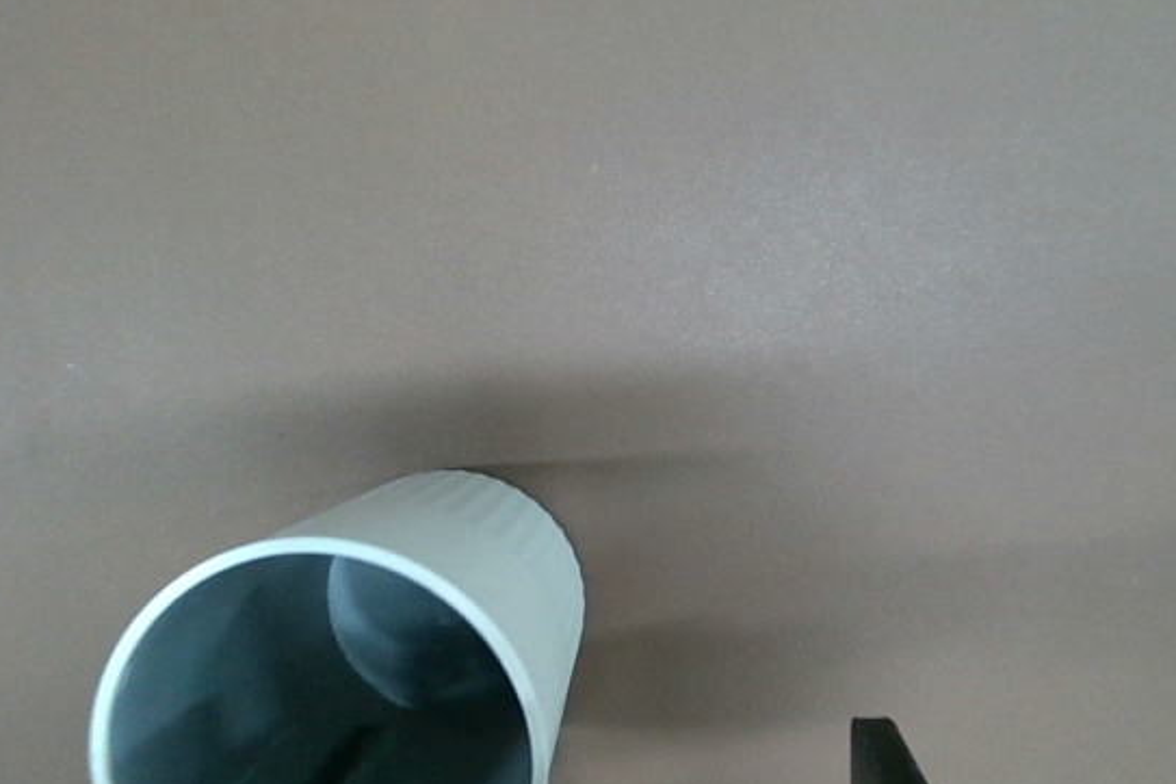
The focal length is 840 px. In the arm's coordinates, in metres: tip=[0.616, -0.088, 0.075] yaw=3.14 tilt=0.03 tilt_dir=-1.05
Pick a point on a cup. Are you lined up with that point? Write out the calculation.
Cup: pixel (501, 566)
Going straight down, the gripper lands at: (642, 619)
Offset right in the image ≈ -0.027 m
Offset up in the image ≈ 0.031 m
Image right, in the arm's axes = (cos(yaw), sin(yaw)) = (cos(3.14), sin(3.14)) = (-1.000, 0.002)
Image up, in the arm's axes = (-sin(yaw), cos(yaw)) = (-0.002, -1.000)
Move = offset right * image right + offset up * image up = -0.027 * (-1.000, 0.002) + 0.031 * (-0.002, -1.000) = (0.027, -0.031) m
New position = tip + move = (0.616, -0.088) + (0.027, -0.031) = (0.643, -0.119) m
Length of the move = sqrt(0.027^2 + (-0.031)^2) = 0.041 m
Lined up (within 0.02 m)? 0.041 >= 0.02, so no
